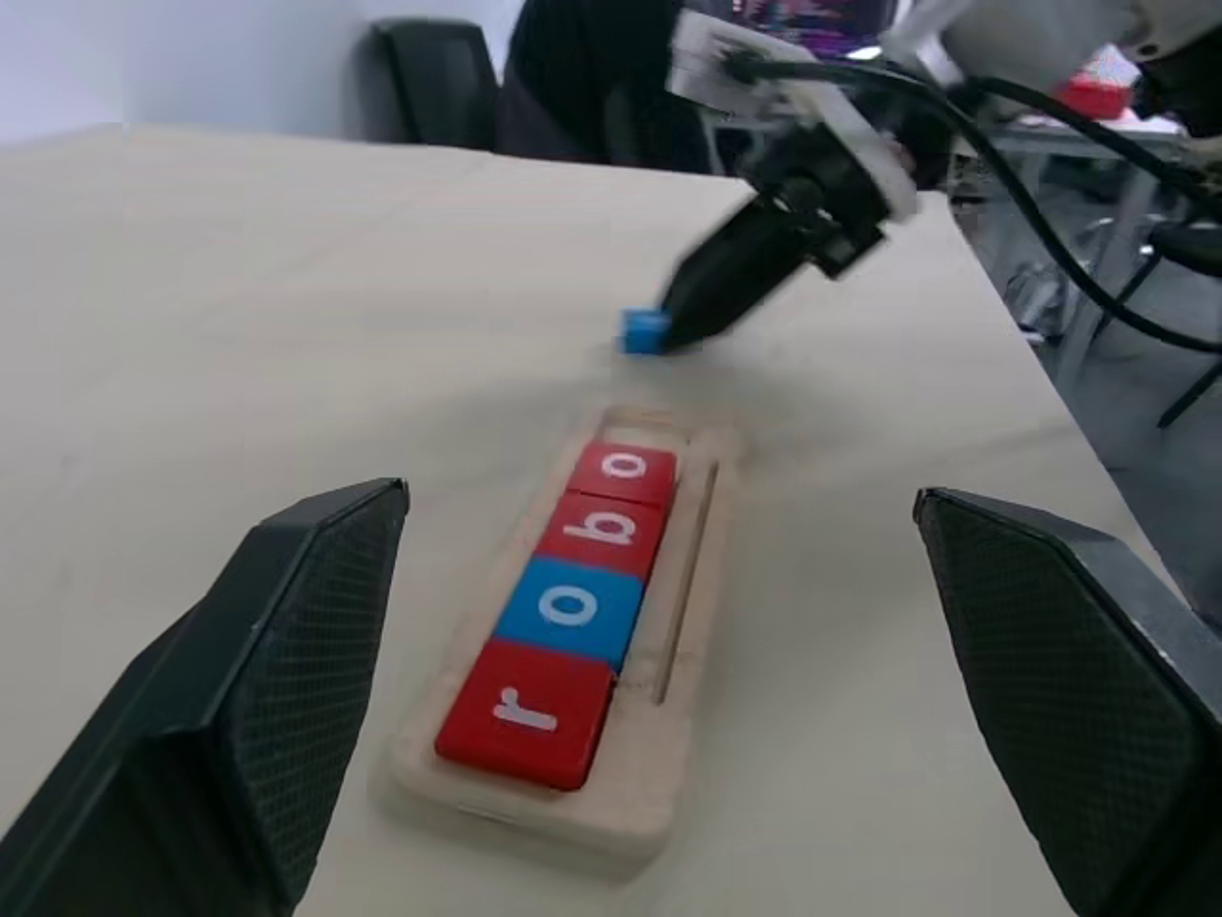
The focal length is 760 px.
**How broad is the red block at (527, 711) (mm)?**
Roughly 32 millimetres.

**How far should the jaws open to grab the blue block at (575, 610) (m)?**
Roughly 0.03 metres.

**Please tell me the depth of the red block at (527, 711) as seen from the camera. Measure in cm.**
Roughly 17 centimetres.

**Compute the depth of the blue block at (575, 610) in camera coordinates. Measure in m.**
Roughly 0.19 metres.

